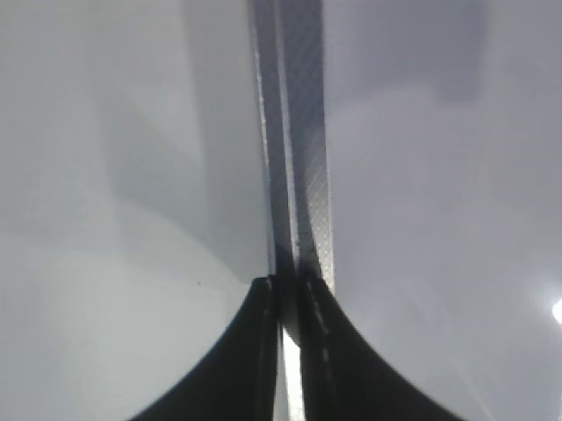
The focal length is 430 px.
Of the point at (51, 149) and the point at (364, 310), which has the smaller depth?
Answer:
Closer: the point at (51, 149)
For this image, determine the depth of the point at (558, 33).
Answer:
Close to 109 millimetres.
What's the spatial distance between the point at (364, 310) and the point at (389, 377)?
Answer:
It comes to 63 millimetres.
Give me the depth of the point at (389, 377).
Answer:
73 millimetres or so.
Give me the range from the camera to the point at (166, 155).
Answer:
111 millimetres.
